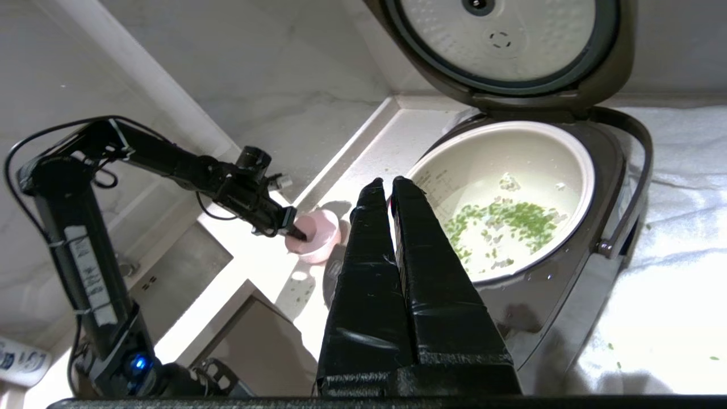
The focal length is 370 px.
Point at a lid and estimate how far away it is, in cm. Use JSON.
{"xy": [523, 54], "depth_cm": 39.6}
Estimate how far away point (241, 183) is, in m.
0.661
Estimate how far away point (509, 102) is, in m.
0.459
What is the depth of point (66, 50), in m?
0.963
